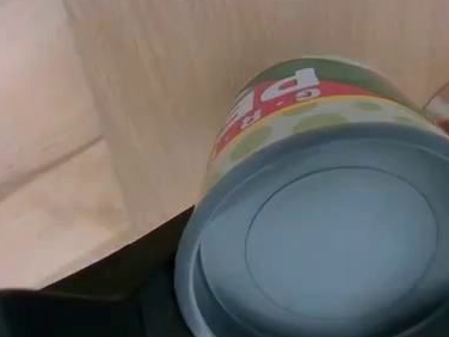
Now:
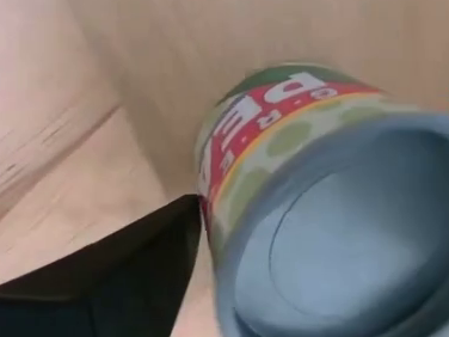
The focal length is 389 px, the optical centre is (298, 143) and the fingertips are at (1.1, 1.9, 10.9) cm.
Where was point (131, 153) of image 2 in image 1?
[108, 173]
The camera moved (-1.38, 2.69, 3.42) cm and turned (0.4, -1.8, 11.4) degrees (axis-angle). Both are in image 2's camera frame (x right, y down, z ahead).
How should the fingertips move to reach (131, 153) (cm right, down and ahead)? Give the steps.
Same point in image 1: (108, 173)
Lens distortion: small
Corrected for the turn = (108, 173) rotated by (-0.4, 1.8, -11.4) degrees = (132, 211)
Shift in y = 211 - 153 = 58 px
Pixels from centre = 211 - 143 = 68 px
Depth = (focal length · move down - pixels from centre · move ahead) / shift = (389 · 2.69 - 68 · 3.42) / 58 = (1046.41 - 232.56) / 58 = 813.85 / 58 = 14.0 cm
Right of the camera = (x - centre x) · depth / focal length = (131 - 298) · 14.0 / 389 = -6.0 cm
Down from the camera = (y - centre y) · depth / focal length = (153 - 143) · 14.0 / 389 = 0.4 cm
From the fingertips = (right, down, depth) - fingertips = (-6.0, 0.4, 14.0) - (1.1, 1.9, 10.9) = (-7.1, -1.5, 3.1) cm
Is that point where the fingertips would close? no
